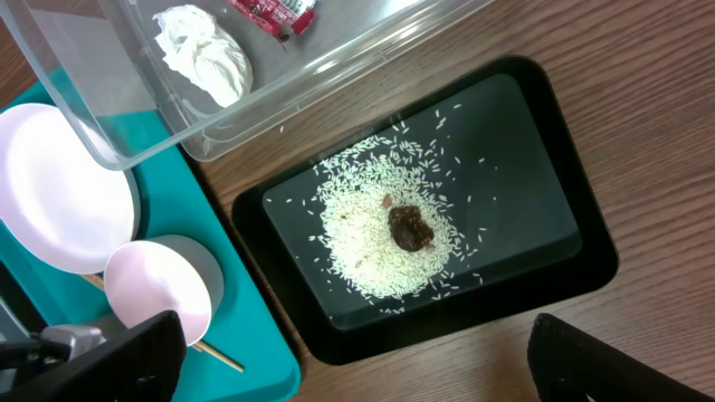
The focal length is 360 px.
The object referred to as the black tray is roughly 0.283 m long.
